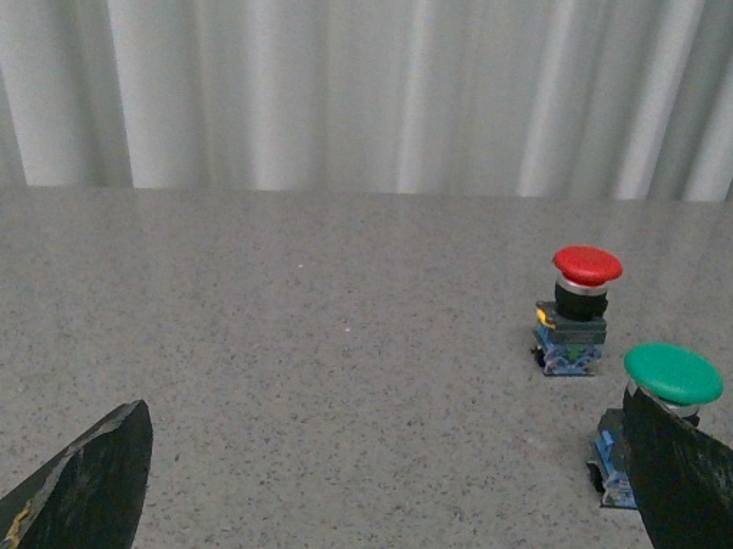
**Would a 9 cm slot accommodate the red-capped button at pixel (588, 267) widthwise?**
yep

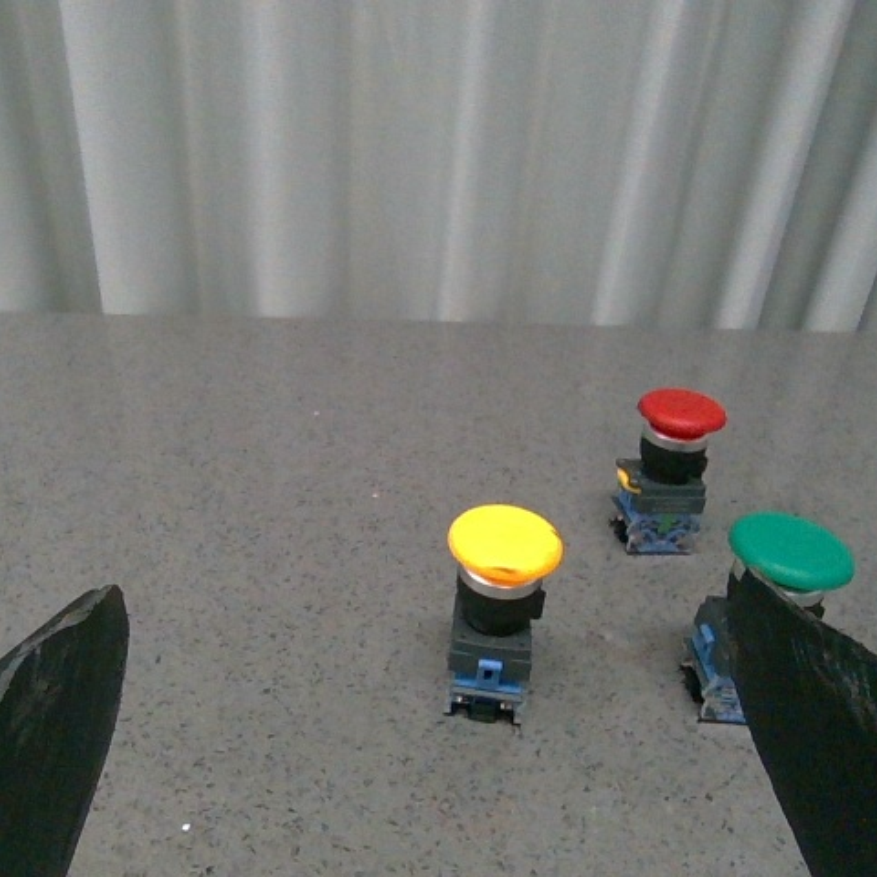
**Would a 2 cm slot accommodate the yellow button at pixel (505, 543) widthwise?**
nope

